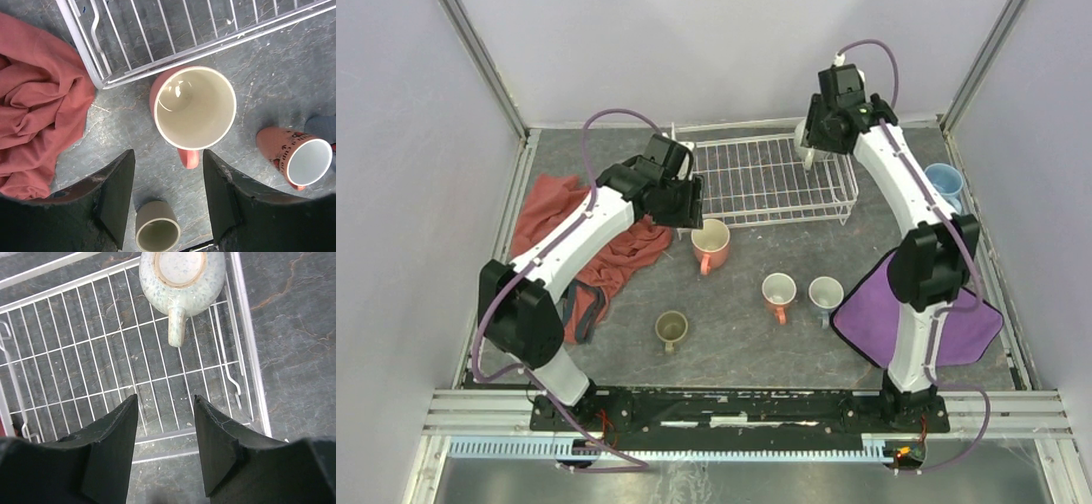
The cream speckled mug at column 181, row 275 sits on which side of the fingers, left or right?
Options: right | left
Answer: right
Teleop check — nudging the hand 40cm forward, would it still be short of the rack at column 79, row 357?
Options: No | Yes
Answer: No
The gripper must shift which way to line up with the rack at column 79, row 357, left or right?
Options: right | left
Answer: left
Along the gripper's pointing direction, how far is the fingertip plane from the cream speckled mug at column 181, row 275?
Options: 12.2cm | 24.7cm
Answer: 12.2cm
